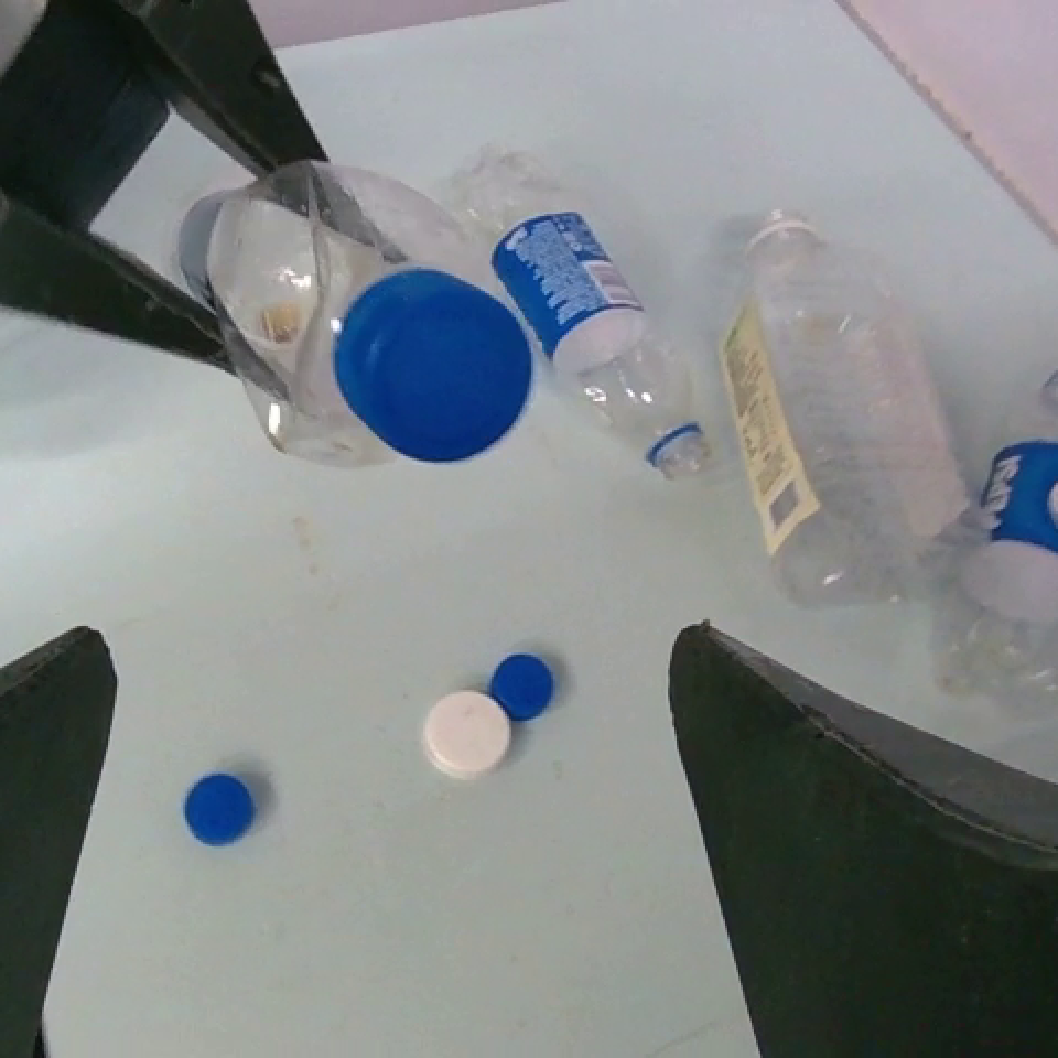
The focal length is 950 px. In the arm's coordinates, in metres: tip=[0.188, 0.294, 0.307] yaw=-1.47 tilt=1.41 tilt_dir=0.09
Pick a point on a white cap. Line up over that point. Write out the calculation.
White cap: pixel (463, 728)
Going straight down, the gripper lands at: (366, 922)
Gap right in the image ≈ 0.043 m
Gap up in the image ≈ 0.082 m
Image right, in the arm's axes = (cos(yaw), sin(yaw)) = (cos(-1.47), sin(-1.47)) = (0.101, -0.995)
Image up, in the arm's axes = (-sin(yaw), cos(yaw)) = (0.995, 0.101)
Move = gap right * image right + gap up * image up = 0.043 * (0.101, -0.995) + 0.082 * (0.995, 0.101) = (0.086, -0.035) m
New position = tip + move = (0.188, 0.294) + (0.086, -0.035) = (0.274, 0.259) m
Length of the move = sqrt(0.086^2 + (-0.035)^2) = 0.093 m
Lined up already (within 0.02 m)? 0.093 >= 0.02, so no
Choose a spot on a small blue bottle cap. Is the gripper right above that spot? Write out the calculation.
Small blue bottle cap: pixel (217, 805)
Going straight down, the gripper lands at: (366, 922)
Gap right in the image ≈ -0.067 m
Gap up in the image ≈ 0.047 m
Image right, in the arm's axes = (cos(yaw), sin(yaw)) = (cos(-1.47), sin(-1.47)) = (0.101, -0.995)
Image up, in the arm's axes = (-sin(yaw), cos(yaw)) = (0.995, 0.101)
Move = gap right * image right + gap up * image up = -0.067 * (0.101, -0.995) + 0.047 * (0.995, 0.101) = (0.040, 0.071) m
New position = tip + move = (0.188, 0.294) + (0.040, 0.071) = (0.228, 0.365) m
Length of the move = sqrt(0.040^2 + 0.071^2) = 0.081 m
Lined up (within 0.02 m)? 0.081 >= 0.02, so no
